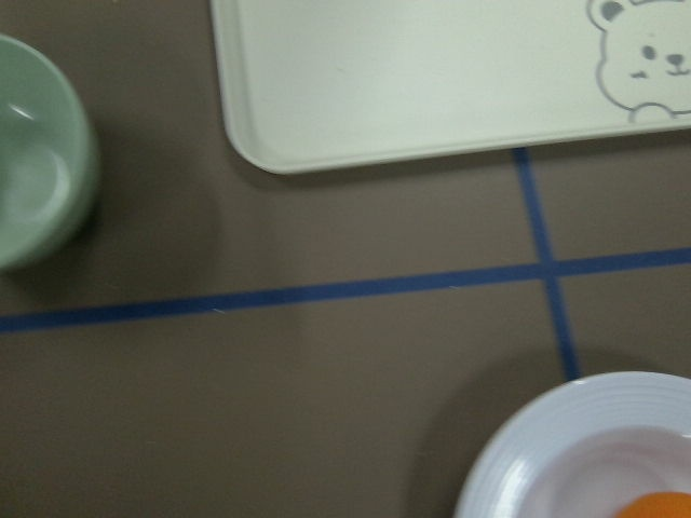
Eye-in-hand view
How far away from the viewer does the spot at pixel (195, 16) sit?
317 mm
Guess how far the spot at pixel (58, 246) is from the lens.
287 mm
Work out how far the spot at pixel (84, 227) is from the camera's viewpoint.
294 mm
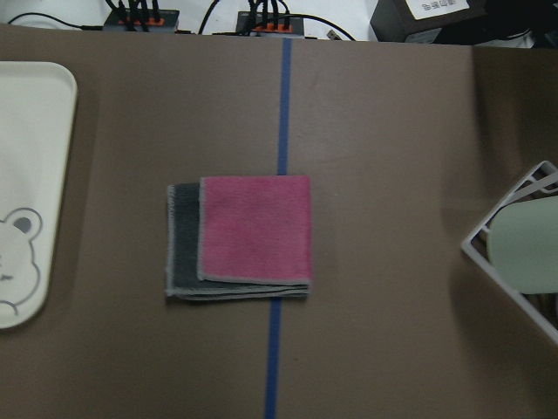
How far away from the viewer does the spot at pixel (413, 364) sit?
378 mm
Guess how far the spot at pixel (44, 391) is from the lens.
358 mm
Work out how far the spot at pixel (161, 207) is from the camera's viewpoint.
410 mm
